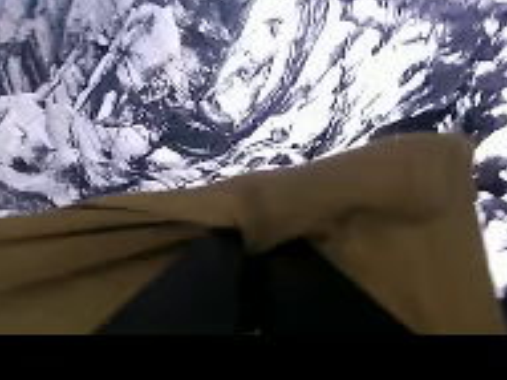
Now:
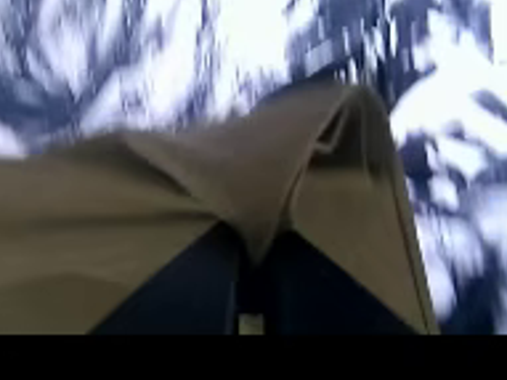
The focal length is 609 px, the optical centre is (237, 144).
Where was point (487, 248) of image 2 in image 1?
out of view
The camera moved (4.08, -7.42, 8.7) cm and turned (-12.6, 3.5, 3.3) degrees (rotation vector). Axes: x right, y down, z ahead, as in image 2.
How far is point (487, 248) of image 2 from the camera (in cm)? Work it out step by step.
Match in image 1: out of view, so can't triangulate
Depth ≈ 26.0 cm
